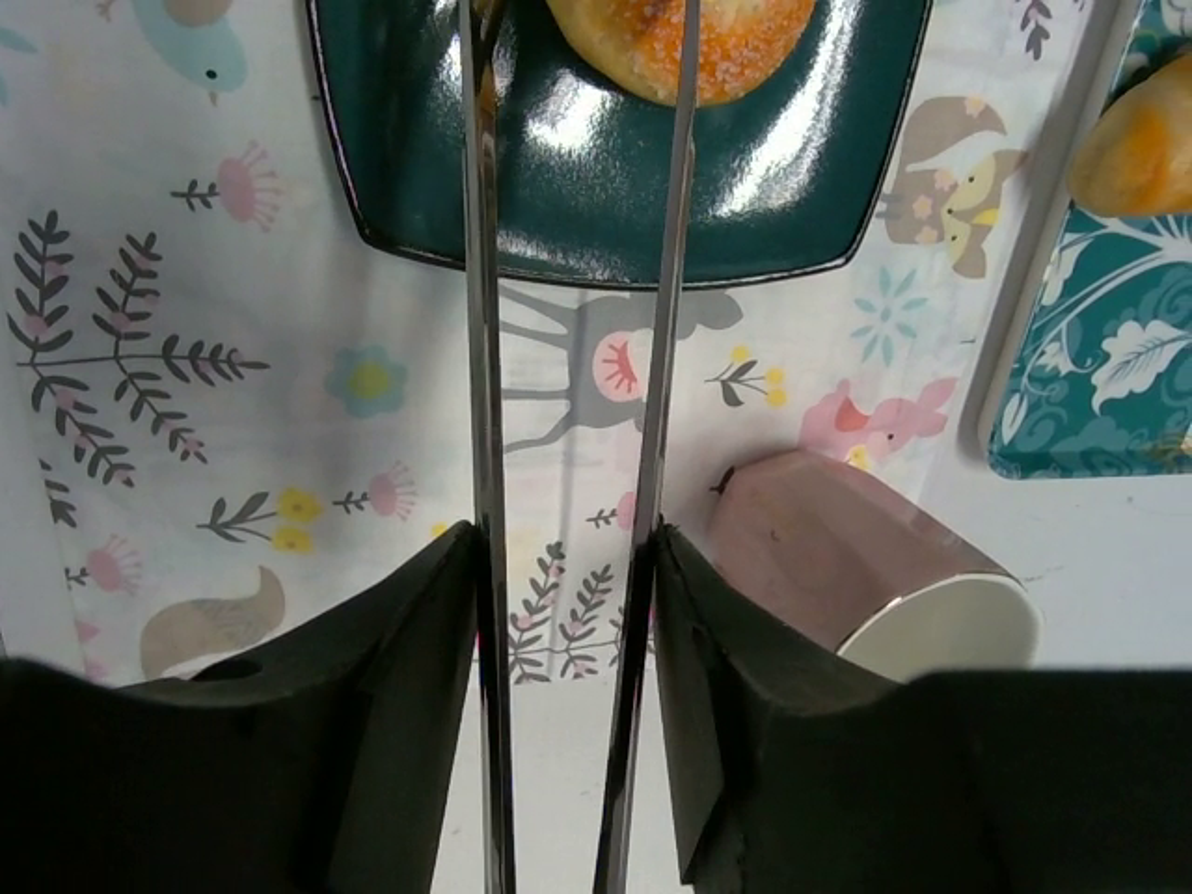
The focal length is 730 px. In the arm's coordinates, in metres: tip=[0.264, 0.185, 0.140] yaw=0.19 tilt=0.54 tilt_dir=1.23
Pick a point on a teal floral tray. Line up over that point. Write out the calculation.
Teal floral tray: at (1094, 405)
Going straight down, the gripper lands at: (477, 365)
Error right in the picture ≈ 0.291 m
Error up in the picture ≈ -0.041 m
Picture right, in the arm's axes = (cos(yaw), sin(yaw)) = (cos(0.19), sin(0.19)) = (0.982, 0.189)
Picture up, in the arm's axes = (-sin(yaw), cos(yaw)) = (-0.189, 0.982)
Move = error right × picture right + error up × picture up = 0.291 × (0.982, 0.189) + (-0.041) × (-0.189, 0.982) = (0.294, 0.015) m
New position = tip + move = (0.264, 0.185) + (0.294, 0.015) = (0.558, 0.200) m
Distance to move = √(0.294² + 0.015²) = 0.294 m
Lined up already (within 0.02 m)? 0.294 ≥ 0.02, so no
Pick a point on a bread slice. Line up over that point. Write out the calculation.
Bread slice: at (630, 38)
Going straight down, the gripper lands at: (477, 365)
Error right in the picture ≈ 0.039 m
Error up in the picture ≈ 0.099 m
Picture right, in the arm's axes = (cos(yaw), sin(yaw)) = (cos(0.19), sin(0.19)) = (0.982, 0.189)
Picture up, in the arm's axes = (-sin(yaw), cos(yaw)) = (-0.189, 0.982)
Move = error right × picture right + error up × picture up = 0.039 × (0.982, 0.189) + 0.099 × (-0.189, 0.982) = (0.020, 0.105) m
New position = tip + move = (0.264, 0.185) + (0.020, 0.105) = (0.284, 0.290) m
Distance to move = √(0.020² + 0.105²) = 0.107 m
Lined up already (within 0.02 m)? 0.107 ≥ 0.02, so no
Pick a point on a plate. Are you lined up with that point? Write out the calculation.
Plate: at (792, 157)
Going straight down, the gripper lands at: (477, 365)
Error right in the picture ≈ 0.103 m
Error up in the picture ≈ 0.070 m
Picture right, in the arm's axes = (cos(yaw), sin(yaw)) = (cos(0.19), sin(0.19)) = (0.982, 0.189)
Picture up, in the arm's axes = (-sin(yaw), cos(yaw)) = (-0.189, 0.982)
Move = error right × picture right + error up × picture up = 0.103 × (0.982, 0.189) + 0.070 × (-0.189, 0.982) = (0.088, 0.088) m
New position = tip + move = (0.264, 0.185) + (0.088, 0.088) = (0.352, 0.273) m
Distance to move = √(0.088² + 0.088²) = 0.124 m
Lined up (within 0.02 m)? 0.124 ≥ 0.02, so no
